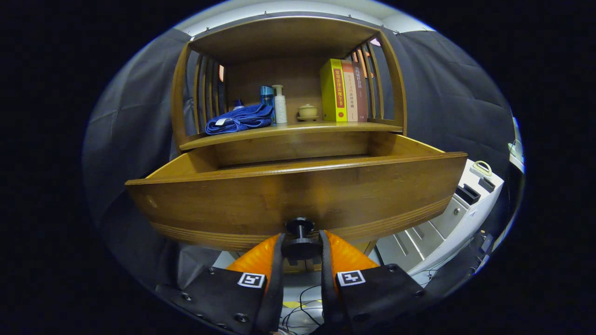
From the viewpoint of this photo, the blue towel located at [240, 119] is 38.1 centimetres away.
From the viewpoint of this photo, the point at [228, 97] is 58.4 centimetres away.
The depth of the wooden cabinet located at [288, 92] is 60.7 centimetres.
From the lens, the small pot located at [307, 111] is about 57.1 centimetres away.
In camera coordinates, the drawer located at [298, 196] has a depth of 14.6 centimetres.
